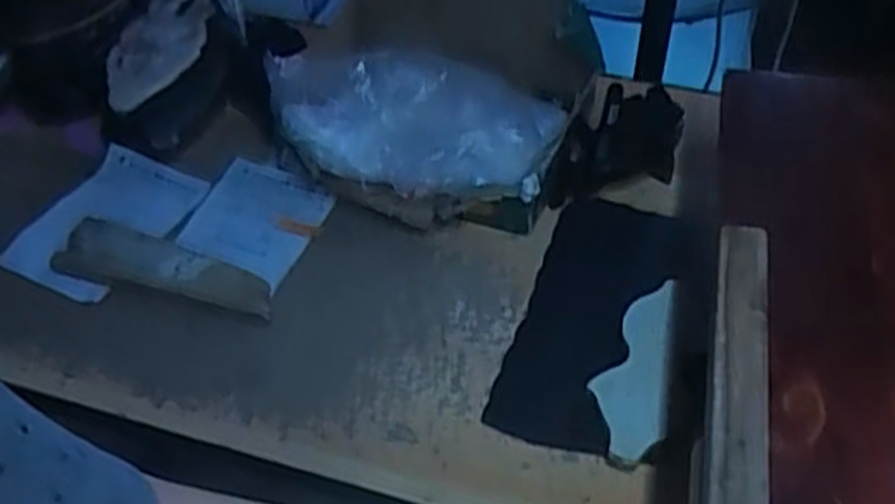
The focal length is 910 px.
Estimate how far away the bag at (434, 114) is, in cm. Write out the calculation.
Edges: (270, 97), (566, 126)
Physical size ≈ 31.0 cm
Size in pixels = √((566 - 270)² + (126 - 97)²) = 297 px
Distance = focal length × physical size / size in pixels = 910 × 31.0 / 297 = 95.0 cm
